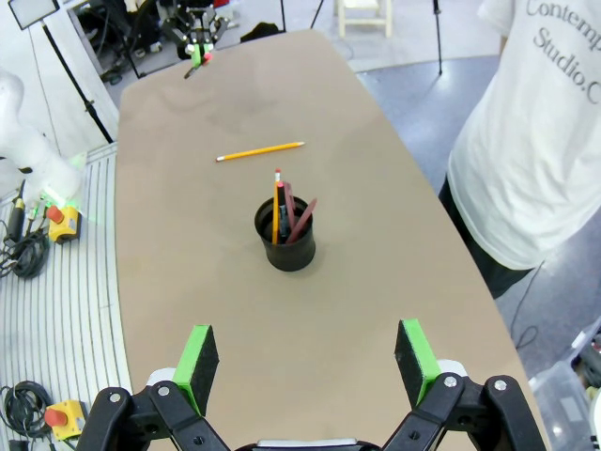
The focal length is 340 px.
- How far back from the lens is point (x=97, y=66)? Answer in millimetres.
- 2551 mm.
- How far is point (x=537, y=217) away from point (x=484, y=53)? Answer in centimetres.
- 260.3 cm.
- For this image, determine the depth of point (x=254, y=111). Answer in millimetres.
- 730 mm.
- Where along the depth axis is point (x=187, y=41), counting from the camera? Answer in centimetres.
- 52.0 cm.
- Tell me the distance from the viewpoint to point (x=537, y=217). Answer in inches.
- 19.9 in.
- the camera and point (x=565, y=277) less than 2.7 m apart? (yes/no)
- Yes.
